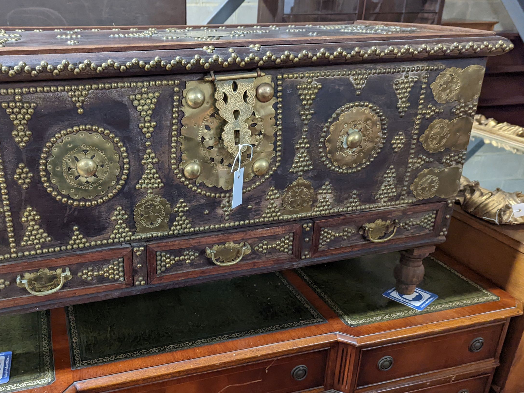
How far back from the lens is the brass lock plate, in cm? A rough figure will do.

about 105 centimeters

Distance of the hinged lid from the lens, in cm? A rough figure will do.

about 98 centimeters

Along the viewing direction, how far away is pixel (176,193), in cm? A rough figure will do.

about 108 centimeters

Estimate the distance between the camera and pixel (155,113). (in cm) A rough figure will do.

about 101 centimeters

Camera distance of pixel (100,111), in cm? A rough figure will do.

about 98 centimeters

